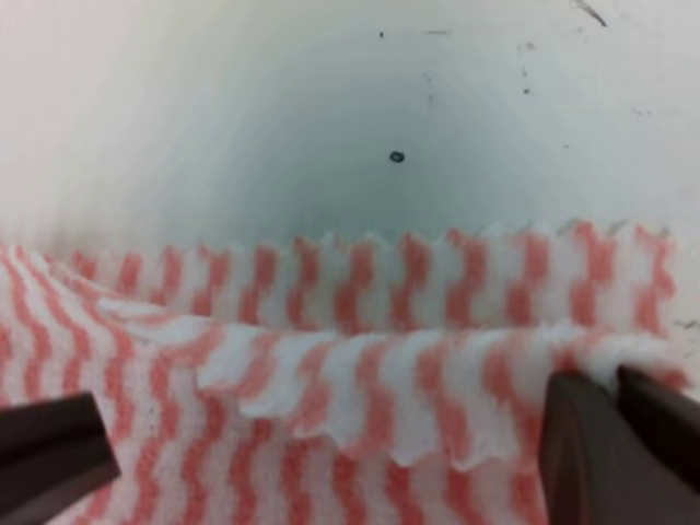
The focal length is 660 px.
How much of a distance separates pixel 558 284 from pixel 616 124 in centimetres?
4.4

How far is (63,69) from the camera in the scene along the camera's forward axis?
21.1 cm

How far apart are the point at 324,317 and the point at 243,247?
1.27 inches

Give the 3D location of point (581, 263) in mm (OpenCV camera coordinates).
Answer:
(57, -4, 156)

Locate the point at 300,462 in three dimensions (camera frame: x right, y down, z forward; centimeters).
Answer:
(-0.9, 4.2, 15.6)

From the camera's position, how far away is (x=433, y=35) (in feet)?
0.597

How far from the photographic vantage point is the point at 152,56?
0.203 meters

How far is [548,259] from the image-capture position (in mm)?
158

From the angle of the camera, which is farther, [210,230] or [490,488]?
[210,230]

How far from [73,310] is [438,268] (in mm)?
99

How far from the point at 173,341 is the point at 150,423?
0.072 ft

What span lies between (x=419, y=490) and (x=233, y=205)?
94 mm

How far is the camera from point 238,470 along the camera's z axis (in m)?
0.163

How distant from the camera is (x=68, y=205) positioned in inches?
8.05

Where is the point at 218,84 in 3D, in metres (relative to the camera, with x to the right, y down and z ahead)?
(-0.035, -0.058, 0.197)

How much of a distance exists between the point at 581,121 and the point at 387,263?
0.060m

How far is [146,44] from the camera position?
204mm

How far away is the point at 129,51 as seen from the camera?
0.205 meters

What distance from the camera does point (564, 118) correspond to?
17.0cm

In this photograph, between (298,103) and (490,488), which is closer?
(490,488)

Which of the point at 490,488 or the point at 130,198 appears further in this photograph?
the point at 130,198
